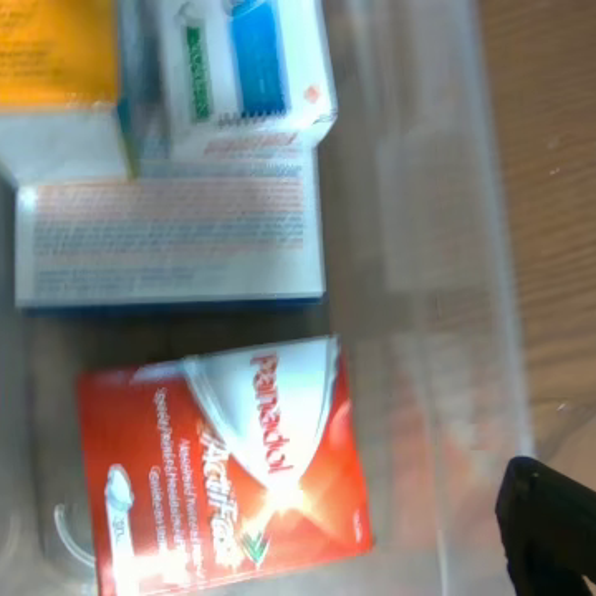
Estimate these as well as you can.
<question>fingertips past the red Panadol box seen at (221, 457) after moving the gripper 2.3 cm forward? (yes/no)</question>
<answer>No</answer>
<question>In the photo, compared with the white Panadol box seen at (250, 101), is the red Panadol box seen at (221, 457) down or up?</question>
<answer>down</answer>
